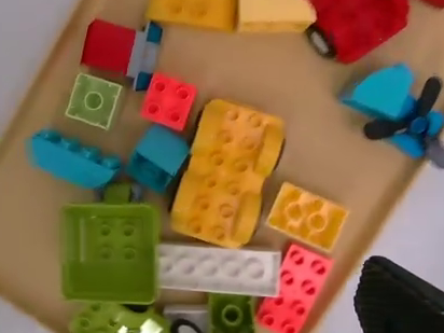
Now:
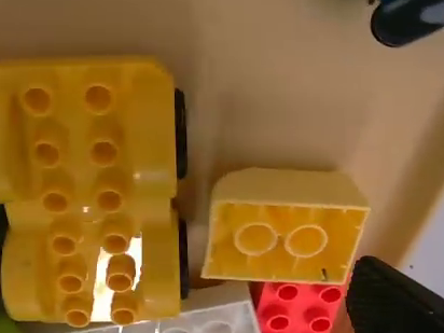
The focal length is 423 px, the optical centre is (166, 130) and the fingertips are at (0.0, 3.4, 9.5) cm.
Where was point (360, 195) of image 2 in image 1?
[345, 206]
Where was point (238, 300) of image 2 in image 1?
[275, 251]
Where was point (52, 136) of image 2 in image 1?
[231, 132]
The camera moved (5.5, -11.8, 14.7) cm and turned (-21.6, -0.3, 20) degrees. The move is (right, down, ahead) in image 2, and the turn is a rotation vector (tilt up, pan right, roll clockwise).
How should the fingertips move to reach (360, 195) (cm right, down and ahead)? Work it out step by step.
Same point in image 1: (345, 206)
Lens distortion: small
Without the rotation = (345, 206) rotated by (21.6, 0.3, -20) degrees = (341, -22)
Shift in y = -22 - 195 = -217 px
Pixels from centre = -22 - 130 = -152 px
Depth = (focal length * move down - pixels from centre * move ahead) / shift = (423 * (-11.8) - (-152) * 14.7) / (-217) = (-4991.4 - (-2234.4)) / (-217) = -2757 / (-217) = 12.7 cm
Right of the camera = (x - centre x) * depth / focal length = (360 - 166) * 12.7 / 423 = 5.8 cm
Down from the camera = (y - centre y) * depth / focal length = (195 - 130) * 12.7 / 423 = 2.0 cm
Offset = (right, down, depth) - fingertips = (5.8, 2.0, 12.7) - (0.0, 3.4, 9.5) = (5.8, -1.4, 3.2) cm
Between the fingers? no
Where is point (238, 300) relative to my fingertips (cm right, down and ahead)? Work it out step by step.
Same point in image 1: (275, 251)
Lens distortion: small
Without the rotation = (275, 251) rotated by (21.6, 0.3, -20) degrees = (282, 47)
Shift in y = 47 - 300 = -253 px
Pixels from centre = 47 - 130 = -83 px
Depth = (focal length * move down - pixels from centre * move ahead) / shift = (423 * (-11.8) - (-83) * 14.7) / (-253) = (-4991.4 - (-1220.1)) / (-253) = -3771.3 / (-253) = 14.9 cm
Right of the camera = (x - centre x) * depth / focal length = (238 - 166) * 14.9 / 423 = 2.5 cm
Down from the camera = (y - centre y) * depth / focal length = (300 - 130) * 14.9 / 423 = 6.0 cm
Offset = (right, down, depth) - fingertips = (2.5, 6.0, 14.9) - (0.0, 3.4, 9.5) = (2.5, 2.6, 5.4) cm
Between the fingers? no
